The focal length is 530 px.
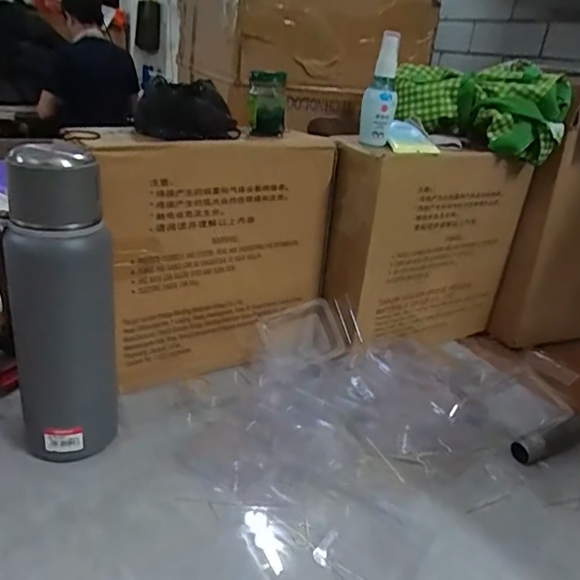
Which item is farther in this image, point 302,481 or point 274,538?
point 302,481

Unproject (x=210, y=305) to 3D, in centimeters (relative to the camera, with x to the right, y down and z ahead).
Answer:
(-9.2, 1.7, 61.6)

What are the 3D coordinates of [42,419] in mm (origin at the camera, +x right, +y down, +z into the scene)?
(-236, 123, 509)

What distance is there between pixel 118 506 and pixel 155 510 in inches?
1.25

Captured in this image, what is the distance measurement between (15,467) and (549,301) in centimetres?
72.9

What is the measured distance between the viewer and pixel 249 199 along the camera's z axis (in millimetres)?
586

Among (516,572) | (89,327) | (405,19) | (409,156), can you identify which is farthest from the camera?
(405,19)

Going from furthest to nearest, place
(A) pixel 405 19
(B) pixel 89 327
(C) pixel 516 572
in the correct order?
(A) pixel 405 19
(B) pixel 89 327
(C) pixel 516 572

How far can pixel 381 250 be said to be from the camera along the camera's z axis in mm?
624

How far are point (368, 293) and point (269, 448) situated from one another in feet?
0.742

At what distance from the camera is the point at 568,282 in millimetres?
805

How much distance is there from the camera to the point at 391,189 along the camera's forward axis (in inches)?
23.44

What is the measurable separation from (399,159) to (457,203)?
0.129 m

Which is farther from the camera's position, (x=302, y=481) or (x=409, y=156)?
(x=409, y=156)

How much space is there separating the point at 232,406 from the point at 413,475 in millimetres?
204

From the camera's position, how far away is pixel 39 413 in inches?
20.01

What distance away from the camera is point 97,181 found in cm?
40.6

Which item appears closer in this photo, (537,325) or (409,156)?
(409,156)

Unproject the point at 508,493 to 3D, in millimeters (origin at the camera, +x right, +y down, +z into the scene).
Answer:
(209, 195, 513)

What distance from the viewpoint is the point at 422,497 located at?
0.492 metres

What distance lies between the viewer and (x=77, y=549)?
0.415 metres

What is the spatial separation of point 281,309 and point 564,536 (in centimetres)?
37.8

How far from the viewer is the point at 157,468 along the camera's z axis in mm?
494
